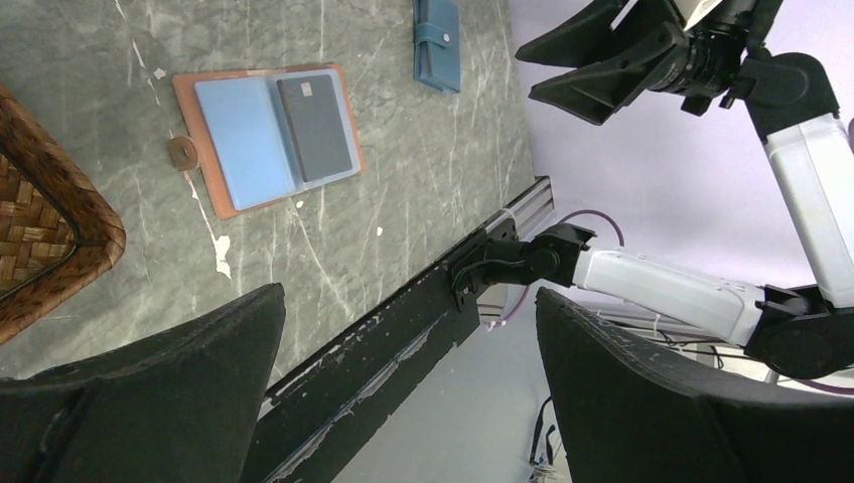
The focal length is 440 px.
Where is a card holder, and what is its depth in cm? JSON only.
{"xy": [437, 44], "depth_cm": 50.9}
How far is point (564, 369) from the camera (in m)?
0.116
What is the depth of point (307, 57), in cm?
39.3
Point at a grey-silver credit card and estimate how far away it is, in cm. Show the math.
Location: (309, 103)
Endpoints: (306, 77), (332, 174)
Size in the image = √((332 − 306)² + (174 − 77)²) = 100 px
Actual size ≈ 8.5 cm
Distance = focal length × actual size ÷ size in the image = 440 × 8.5 ÷ 100 = 37.4 cm
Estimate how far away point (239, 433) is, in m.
0.114
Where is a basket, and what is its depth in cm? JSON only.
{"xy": [60, 223], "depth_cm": 24.9}
